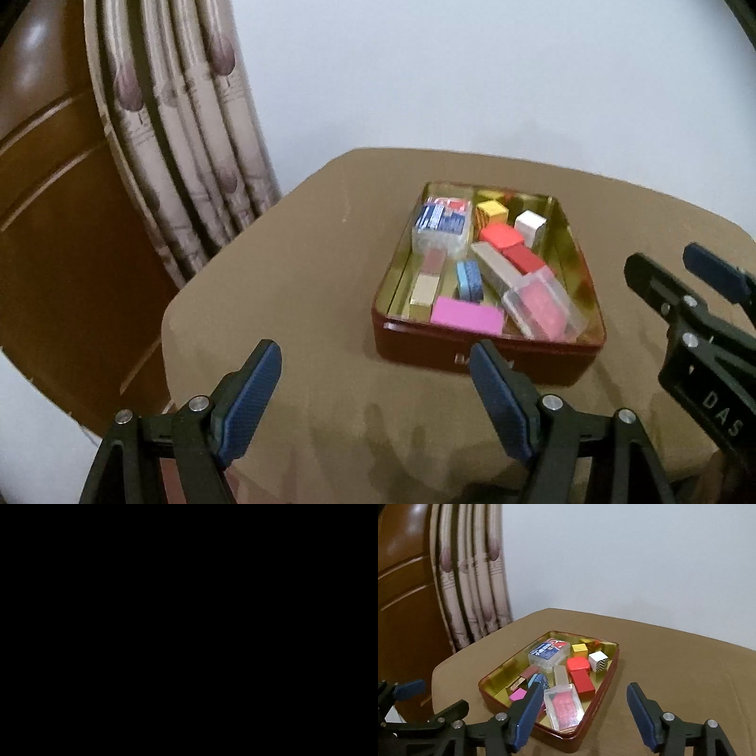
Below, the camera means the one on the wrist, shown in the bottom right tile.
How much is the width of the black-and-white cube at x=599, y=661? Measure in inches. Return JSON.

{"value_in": 1.5}

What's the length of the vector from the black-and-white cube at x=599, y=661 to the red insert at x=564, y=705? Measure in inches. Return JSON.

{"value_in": 5.0}

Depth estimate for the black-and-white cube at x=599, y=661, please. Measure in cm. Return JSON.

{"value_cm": 32.4}

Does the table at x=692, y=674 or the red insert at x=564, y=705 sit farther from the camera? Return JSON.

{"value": "table"}

